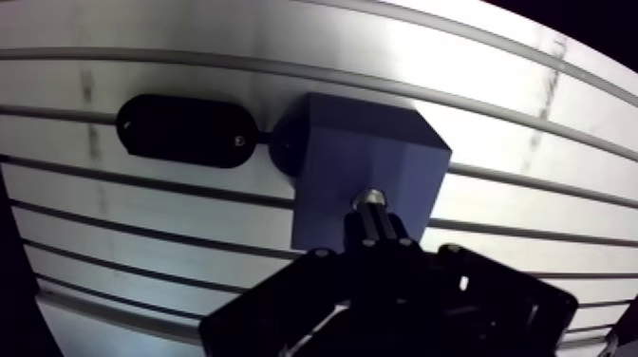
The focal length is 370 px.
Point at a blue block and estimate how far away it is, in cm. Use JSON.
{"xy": [377, 149], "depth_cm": 17.7}
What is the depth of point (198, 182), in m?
0.267
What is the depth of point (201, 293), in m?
0.324
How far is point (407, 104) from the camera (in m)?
0.236
